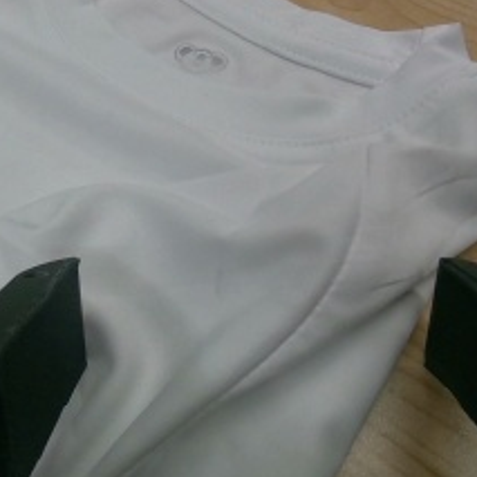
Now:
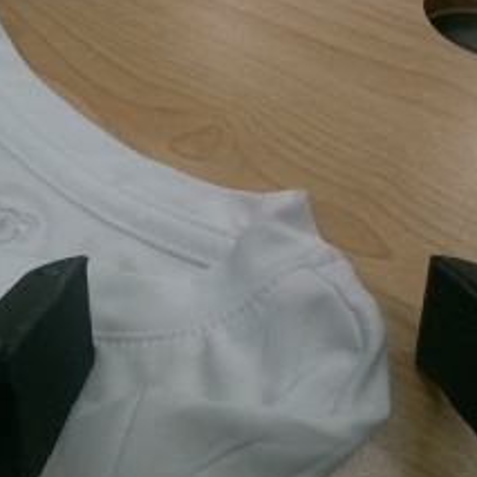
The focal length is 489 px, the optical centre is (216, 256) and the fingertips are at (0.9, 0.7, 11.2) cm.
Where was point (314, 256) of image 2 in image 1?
[471, 68]
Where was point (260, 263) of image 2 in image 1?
[426, 76]
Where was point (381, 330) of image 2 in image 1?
out of view
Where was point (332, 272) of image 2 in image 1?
out of view
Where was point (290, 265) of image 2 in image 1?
[453, 74]
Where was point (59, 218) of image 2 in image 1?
[246, 55]
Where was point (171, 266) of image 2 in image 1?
[345, 87]
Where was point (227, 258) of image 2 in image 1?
[394, 78]
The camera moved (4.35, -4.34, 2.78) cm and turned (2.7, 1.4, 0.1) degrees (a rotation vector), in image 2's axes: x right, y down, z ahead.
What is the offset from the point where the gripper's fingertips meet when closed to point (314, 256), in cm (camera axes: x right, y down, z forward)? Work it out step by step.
Same point in image 1: (471, 68)
Lens distortion: small
With the camera's turn undone = (471, 68) rotated by (-2.7, -1.4, -0.1) degrees = (452, 96)
Shift in y = 96 - 256 = -160 px
Pixels from centre = 96 - 256 = -160 px
Depth = (focal length * move down - pixels from centre * move ahead) / shift = (489 * (-4.34) - (-160) * 2.78) / (-160) = (-2122.26 - (-444.8)) / (-160) = -1677.46 / (-160) = 10.5 cm
Right of the camera = (x - centre x) * depth / focal length = (314 - 216) * 10.5 / 489 = 2.1 cm
Down from the camera = (y - centre y) * depth / focal length = (256 - 256) * 10.5 / 489 = 0.0 cm
Offset = (right, down, depth) - fingertips = (2.1, 0.0, 10.5) - (0.9, 0.7, 11.2) = (1.2, -0.7, -0.7) cm
If I closed now, would that point be between the fingertips? yes
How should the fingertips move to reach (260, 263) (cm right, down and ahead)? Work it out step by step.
Same point in image 1: (426, 76)
Lens distortion: small
With the camera's turn undone = (426, 76) rotated by (-2.7, -1.4, -0.1) degrees = (409, 103)
Shift in y = 103 - 263 = -160 px
Pixels from centre = 103 - 256 = -153 px
Depth = (focal length * move down - pixels from centre * move ahead) / shift = (489 * (-4.34) - (-153) * 2.78) / (-160) = (-2122.26 - (-425.34)) / (-160) = -1696.92 / (-160) = 10.6 cm
Right of the camera = (x - centre x) * depth / focal length = (260 - 216) * 10.6 / 489 = 1.0 cm
Down from the camera = (y - centre y) * depth / focal length = (263 - 256) * 10.6 / 489 = 0.2 cm
Offset = (right, down, depth) - fingertips = (1.0, 0.2, 10.6) - (0.9, 0.7, 11.2) = (0.1, -0.5, -0.6) cm
If I closed now, would that point be between the fingertips? yes
